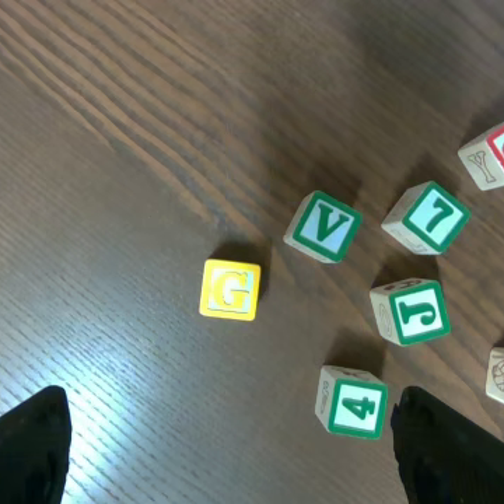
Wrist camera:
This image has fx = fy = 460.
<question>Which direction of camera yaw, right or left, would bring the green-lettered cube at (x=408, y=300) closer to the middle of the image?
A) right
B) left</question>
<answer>A</answer>
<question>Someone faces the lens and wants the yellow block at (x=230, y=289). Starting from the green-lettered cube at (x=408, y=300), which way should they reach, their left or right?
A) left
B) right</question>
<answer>B</answer>
